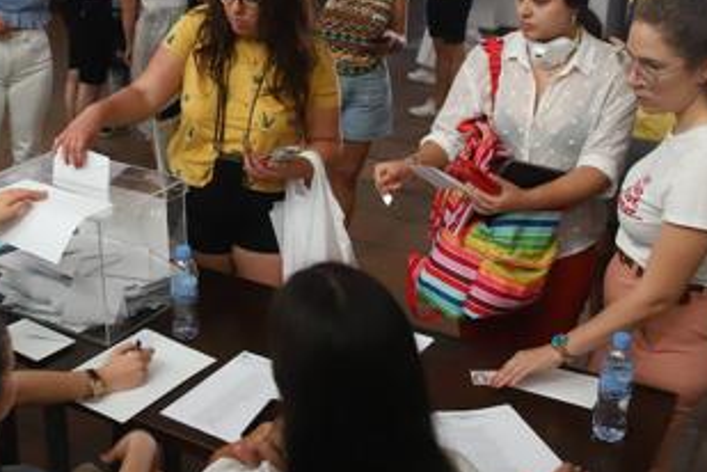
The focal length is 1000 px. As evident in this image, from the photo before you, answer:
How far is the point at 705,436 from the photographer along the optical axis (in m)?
3.61

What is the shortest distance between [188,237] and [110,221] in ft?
1.64

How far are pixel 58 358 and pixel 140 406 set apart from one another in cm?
31

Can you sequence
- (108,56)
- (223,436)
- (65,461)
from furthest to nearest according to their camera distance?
(108,56)
(65,461)
(223,436)

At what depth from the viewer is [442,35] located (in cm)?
686

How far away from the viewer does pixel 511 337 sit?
279 centimetres

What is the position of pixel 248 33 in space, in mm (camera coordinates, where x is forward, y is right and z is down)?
(2828, -303, -584)

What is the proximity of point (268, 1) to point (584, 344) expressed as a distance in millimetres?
1283

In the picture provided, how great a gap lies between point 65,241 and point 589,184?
50.9 inches

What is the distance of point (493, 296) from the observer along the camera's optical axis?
2.60 m

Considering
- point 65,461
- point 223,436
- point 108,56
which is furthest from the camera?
point 108,56

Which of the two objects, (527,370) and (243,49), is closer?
(527,370)

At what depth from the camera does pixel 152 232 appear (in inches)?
100

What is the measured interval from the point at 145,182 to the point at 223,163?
409 mm

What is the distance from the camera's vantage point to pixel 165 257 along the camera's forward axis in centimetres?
260

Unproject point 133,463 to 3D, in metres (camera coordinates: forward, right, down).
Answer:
(1.83, -0.40, 0.42)

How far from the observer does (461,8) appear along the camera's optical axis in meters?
6.86

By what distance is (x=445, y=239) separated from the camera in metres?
2.67

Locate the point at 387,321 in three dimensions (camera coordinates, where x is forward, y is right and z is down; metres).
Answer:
(1.39, 0.04, 0.12)

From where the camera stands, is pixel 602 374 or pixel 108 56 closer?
pixel 602 374

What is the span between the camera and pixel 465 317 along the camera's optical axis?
2.68 meters

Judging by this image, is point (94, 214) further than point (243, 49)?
No

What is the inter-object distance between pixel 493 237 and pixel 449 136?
0.33 metres
